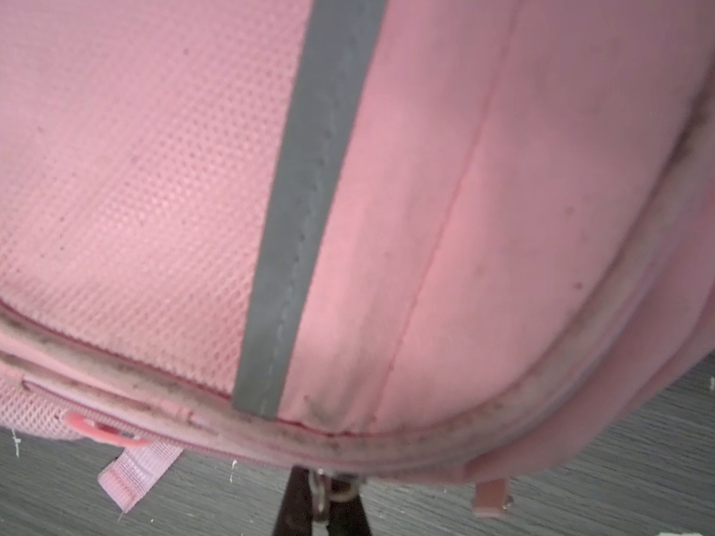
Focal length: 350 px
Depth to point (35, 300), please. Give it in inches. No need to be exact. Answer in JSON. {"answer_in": 3}
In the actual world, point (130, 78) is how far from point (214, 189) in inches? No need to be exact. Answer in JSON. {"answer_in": 1}
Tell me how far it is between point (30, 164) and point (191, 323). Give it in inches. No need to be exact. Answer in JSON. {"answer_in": 2}
